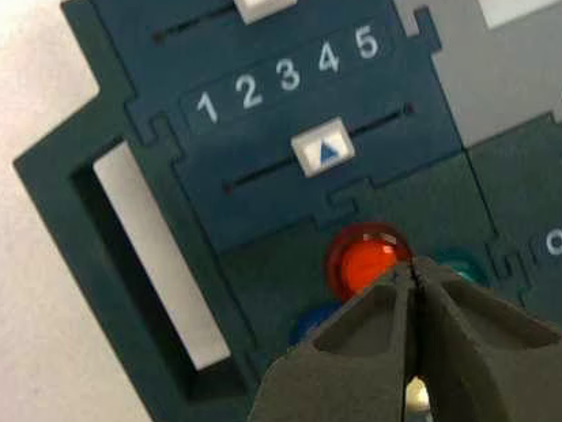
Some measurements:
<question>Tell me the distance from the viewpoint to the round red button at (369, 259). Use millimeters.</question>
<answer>211 mm</answer>
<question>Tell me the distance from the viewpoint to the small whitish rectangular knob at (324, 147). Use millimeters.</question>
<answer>209 mm</answer>
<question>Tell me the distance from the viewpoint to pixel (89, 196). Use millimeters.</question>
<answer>219 mm</answer>
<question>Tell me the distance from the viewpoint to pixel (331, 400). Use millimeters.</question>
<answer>75 mm</answer>
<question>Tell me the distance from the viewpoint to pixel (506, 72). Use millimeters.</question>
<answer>207 mm</answer>
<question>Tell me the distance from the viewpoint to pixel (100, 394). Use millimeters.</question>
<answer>320 mm</answer>
